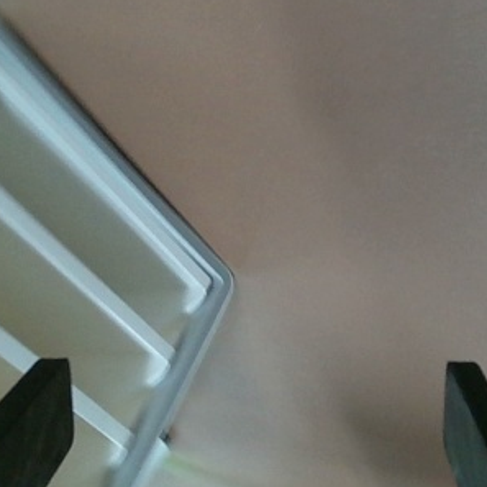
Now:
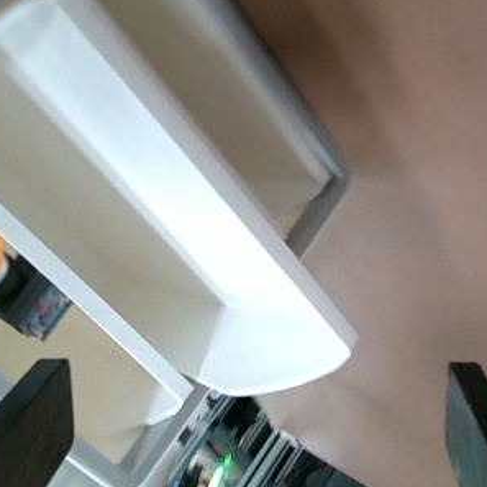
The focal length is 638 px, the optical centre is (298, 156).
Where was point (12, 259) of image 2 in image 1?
out of view
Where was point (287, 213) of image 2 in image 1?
[171, 326]
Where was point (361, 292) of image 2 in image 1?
[255, 390]
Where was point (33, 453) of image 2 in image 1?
on the gripper
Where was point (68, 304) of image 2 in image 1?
out of view
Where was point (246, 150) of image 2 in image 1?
[120, 265]
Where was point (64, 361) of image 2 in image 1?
on the gripper
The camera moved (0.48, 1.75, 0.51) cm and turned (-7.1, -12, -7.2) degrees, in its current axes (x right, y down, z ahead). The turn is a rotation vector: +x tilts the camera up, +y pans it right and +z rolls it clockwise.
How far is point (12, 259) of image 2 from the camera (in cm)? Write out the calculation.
Same point in image 1: out of view, so can't triangulate
Depth by eye ~ 37.3 cm
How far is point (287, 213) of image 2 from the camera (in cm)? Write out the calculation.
Same point in image 1: (171, 326)
Lens distortion: small
With the camera's turn undone = (171, 326) rotated by (7.1, 12, 7.2) degrees = (293, 233)
Parallax in y = 233 - 213 = 20 px
Pixels from centre = 233 - 156 = 77 px
Depth = (focal length * move down - pixels from centre * move ahead) / parallax = (638 * 1.75 - 77 * 0.51) / 20 = (1116.5 - 39.27) / 20 = 1077.23 / 20 = 53.9 cm
